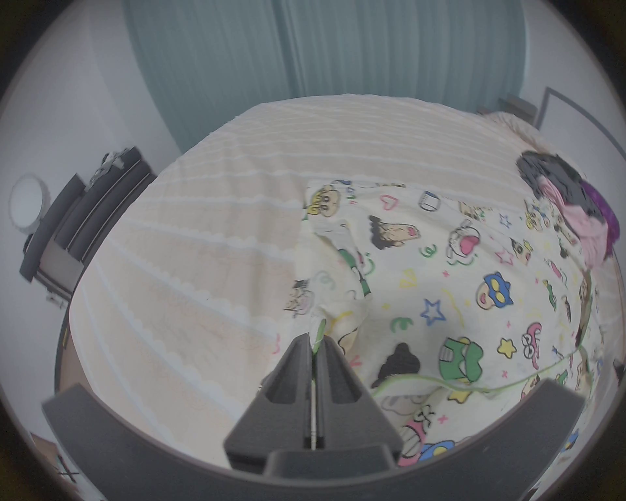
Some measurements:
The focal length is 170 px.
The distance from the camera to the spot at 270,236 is 0.20 meters.
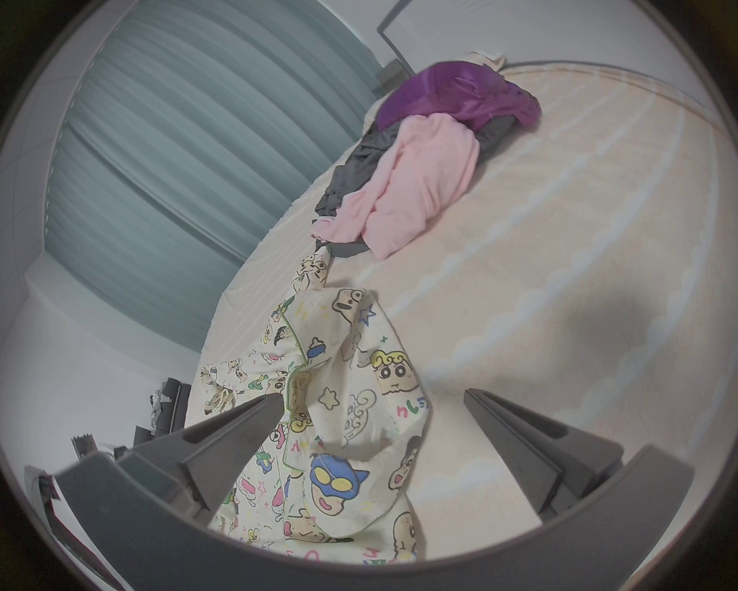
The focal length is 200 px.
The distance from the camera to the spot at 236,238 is 1.36 meters.
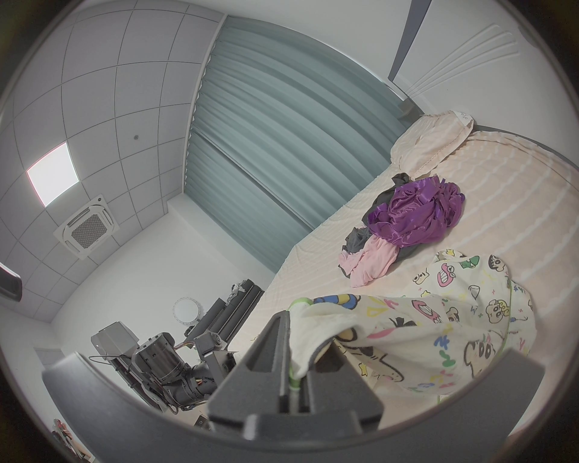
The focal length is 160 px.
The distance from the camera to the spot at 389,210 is 0.48 meters.
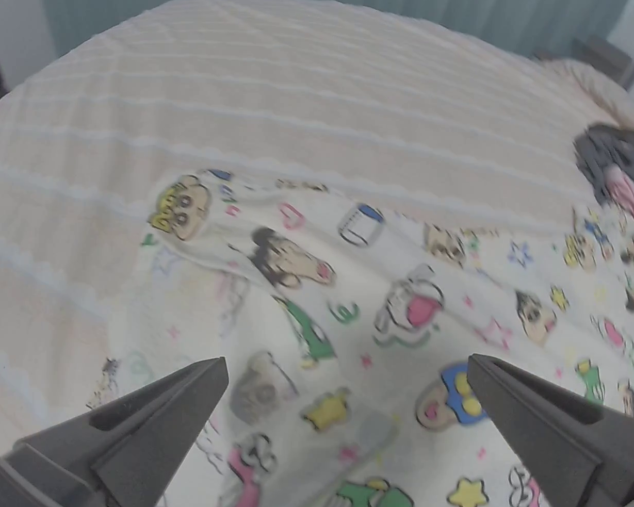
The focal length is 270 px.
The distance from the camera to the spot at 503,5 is 0.72 meters.
